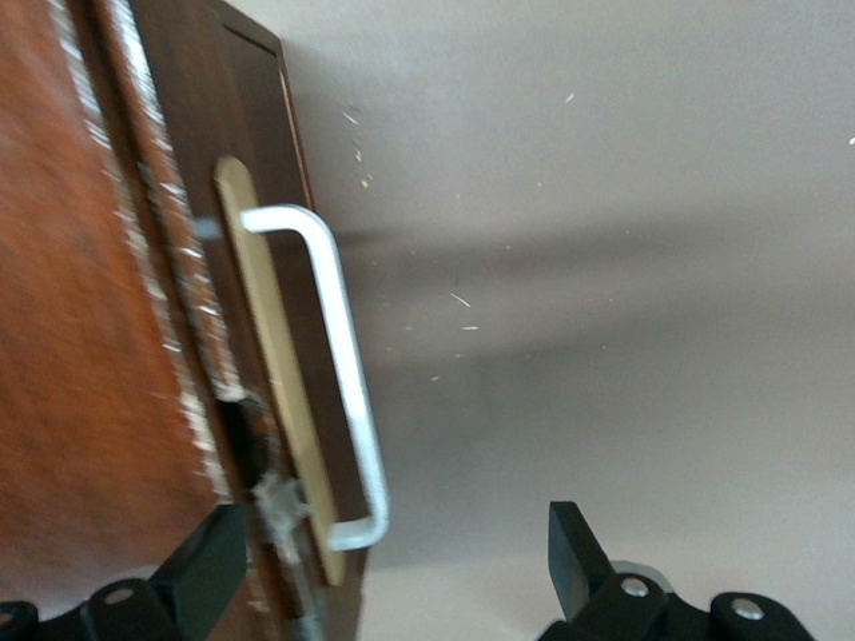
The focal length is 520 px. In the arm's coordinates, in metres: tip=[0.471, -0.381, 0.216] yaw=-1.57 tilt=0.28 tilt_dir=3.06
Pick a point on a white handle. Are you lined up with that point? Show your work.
White handle: at (349, 534)
Spot straight below the gripper: (423, 300)
Error right in the picture: about -0.029 m
Error up in the picture: about -0.058 m
Picture right, in the arm's axes = (cos(yaw), sin(yaw)) = (cos(-1.57), sin(-1.57)) = (0.001, -1.000)
Picture up, in the arm's axes = (-sin(yaw), cos(yaw)) = (1.000, 0.001)
Move = error right * picture right + error up * picture up = -0.029 * (0.001, -1.000) + (-0.058) * (1.000, 0.001) = (-0.058, 0.029) m
Goal = tip + move = (0.471, -0.381) + (-0.058, 0.029) = (0.413, -0.352) m
Length of the move = sqrt((-0.058)^2 + 0.029^2) = 0.065 m
Lined up (within 0.02 m)? 0.065 >= 0.02, so no
